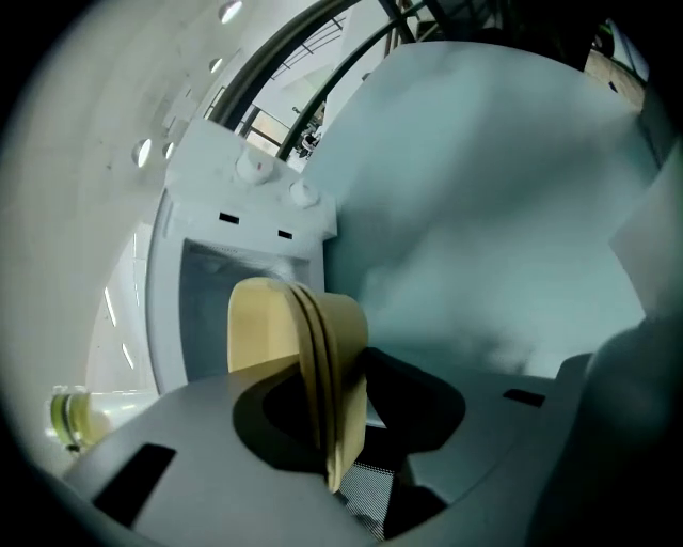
How far is the microwave at pixel (x=256, y=230) from me, looking through this camera in cm? A rough figure will do. Don't use digits.
Answer:
Eighteen centimetres
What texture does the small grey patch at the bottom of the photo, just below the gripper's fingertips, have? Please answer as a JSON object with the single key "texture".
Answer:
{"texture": "fine mesh"}
Tell me how far into the scene the spot at (x=473, y=298) sits, measured from the camera. Answer in cm. A rough figure will do. Don't use digits.
Answer:
Seventeen centimetres
Is the separation between the spot at (x=229, y=199) and the camera under 7 centimetres?
Answer:
No
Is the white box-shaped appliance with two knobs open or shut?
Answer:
The appliance is open, with its interior visible.
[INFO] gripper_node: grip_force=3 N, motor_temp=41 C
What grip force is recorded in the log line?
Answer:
3 N
Which is the far one, the spot at (x=266, y=205) or the spot at (x=366, y=277)?
Answer:
The spot at (x=366, y=277)
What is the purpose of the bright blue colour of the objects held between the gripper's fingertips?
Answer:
The objects held between the fingertips are pale yellow, not bright blue.
